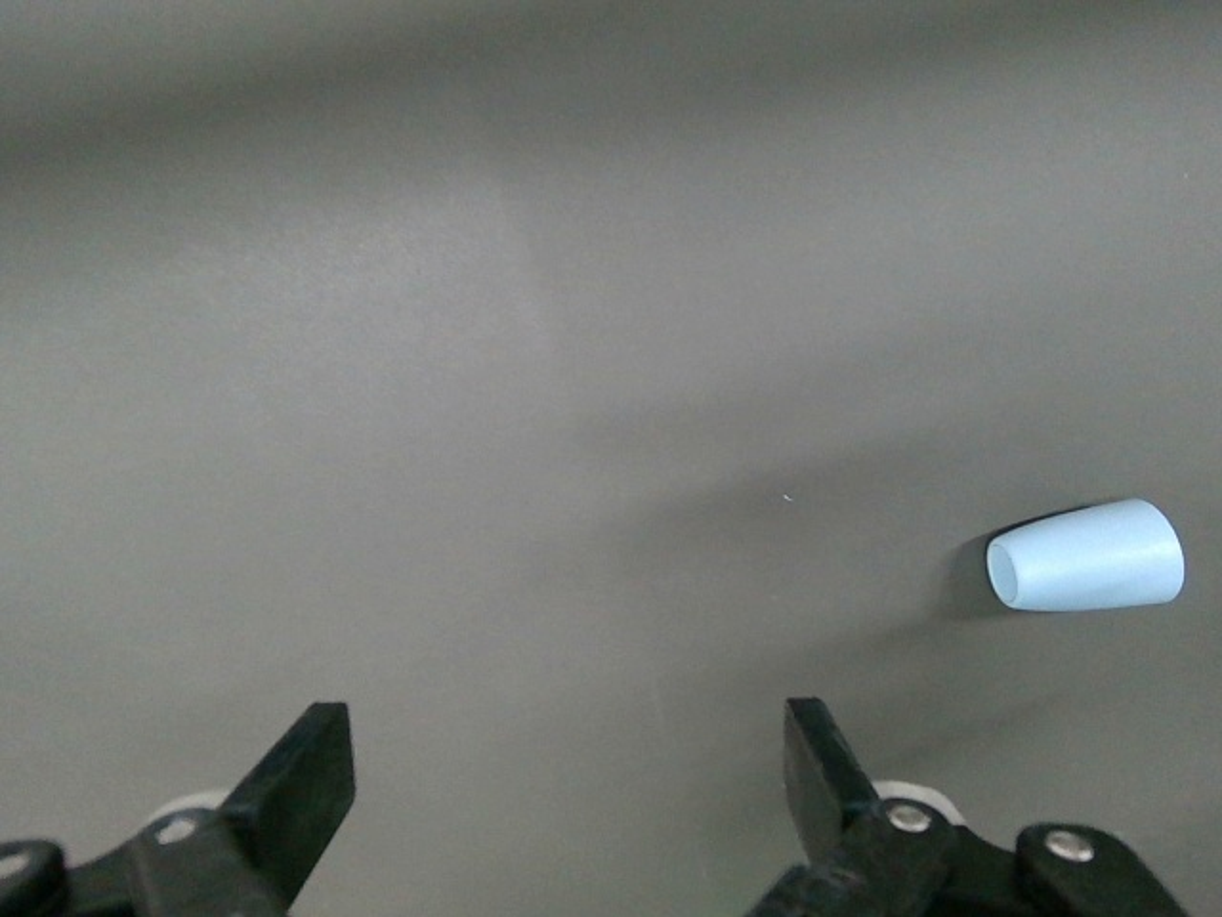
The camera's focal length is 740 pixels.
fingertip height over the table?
14.7 inches
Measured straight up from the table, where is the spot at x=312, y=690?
0.0 inches
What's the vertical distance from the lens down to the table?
20.6 inches
